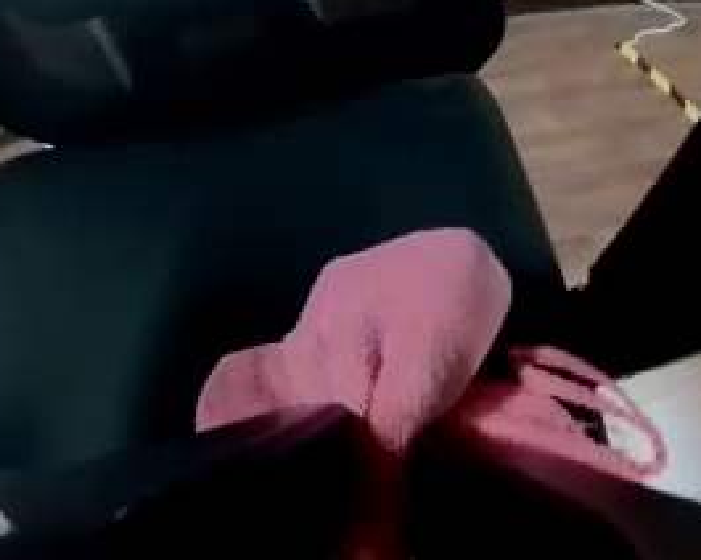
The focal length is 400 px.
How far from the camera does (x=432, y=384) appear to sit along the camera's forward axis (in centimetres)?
10.0

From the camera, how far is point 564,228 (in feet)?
2.296

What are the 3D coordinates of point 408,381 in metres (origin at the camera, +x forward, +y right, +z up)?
(0.101, 0.015, -0.026)

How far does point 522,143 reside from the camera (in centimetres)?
83.1

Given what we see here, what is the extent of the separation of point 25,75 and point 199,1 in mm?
193

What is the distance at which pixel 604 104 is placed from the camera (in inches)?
32.81

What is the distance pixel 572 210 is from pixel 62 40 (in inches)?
32.50

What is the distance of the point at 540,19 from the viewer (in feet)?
3.578

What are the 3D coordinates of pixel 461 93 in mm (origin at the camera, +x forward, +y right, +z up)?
(220, 68, 114)

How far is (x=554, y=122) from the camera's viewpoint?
840 mm

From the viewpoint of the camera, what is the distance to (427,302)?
105 millimetres

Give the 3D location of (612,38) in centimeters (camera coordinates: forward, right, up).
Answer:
(96.9, 84.9, 76.2)

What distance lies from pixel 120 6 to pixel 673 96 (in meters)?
1.229

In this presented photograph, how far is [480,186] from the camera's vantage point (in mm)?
183

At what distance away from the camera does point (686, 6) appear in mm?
999

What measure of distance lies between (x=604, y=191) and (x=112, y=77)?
0.850 metres
